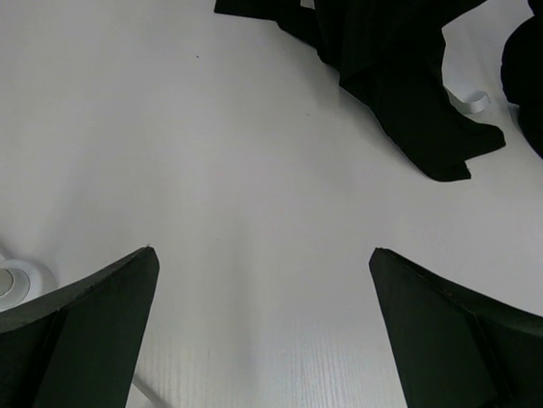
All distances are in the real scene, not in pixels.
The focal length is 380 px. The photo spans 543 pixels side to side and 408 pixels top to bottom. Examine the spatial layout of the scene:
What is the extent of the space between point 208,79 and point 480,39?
39.1cm

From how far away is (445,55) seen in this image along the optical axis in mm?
519

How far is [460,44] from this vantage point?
1.733 feet

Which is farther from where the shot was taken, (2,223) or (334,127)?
(334,127)

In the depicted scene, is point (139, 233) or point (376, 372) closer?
point (376, 372)

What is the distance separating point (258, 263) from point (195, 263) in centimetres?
6.3

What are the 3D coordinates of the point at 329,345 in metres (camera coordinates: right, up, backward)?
(0.056, -0.137, -0.359)

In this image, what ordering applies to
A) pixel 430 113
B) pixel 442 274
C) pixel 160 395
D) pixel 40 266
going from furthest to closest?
pixel 430 113, pixel 442 274, pixel 40 266, pixel 160 395

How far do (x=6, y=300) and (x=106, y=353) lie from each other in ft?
0.942

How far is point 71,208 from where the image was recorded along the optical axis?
0.391 meters

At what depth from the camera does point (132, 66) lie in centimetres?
46.8

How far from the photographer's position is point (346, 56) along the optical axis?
395mm

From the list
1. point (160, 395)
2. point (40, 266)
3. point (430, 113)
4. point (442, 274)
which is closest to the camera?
point (160, 395)

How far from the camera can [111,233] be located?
384 mm

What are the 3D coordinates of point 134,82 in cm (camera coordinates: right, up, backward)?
(-16.8, 14.9, -45.9)

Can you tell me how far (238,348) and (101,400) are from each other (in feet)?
0.873

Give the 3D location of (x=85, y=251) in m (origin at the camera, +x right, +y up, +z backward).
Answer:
(-0.188, -0.048, -0.375)

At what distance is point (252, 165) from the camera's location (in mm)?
427

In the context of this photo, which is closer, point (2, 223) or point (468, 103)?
point (2, 223)

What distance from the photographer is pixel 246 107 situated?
18.03 inches

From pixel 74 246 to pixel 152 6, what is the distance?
342mm

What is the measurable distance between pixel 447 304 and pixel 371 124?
400 millimetres

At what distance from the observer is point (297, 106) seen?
1.525 feet
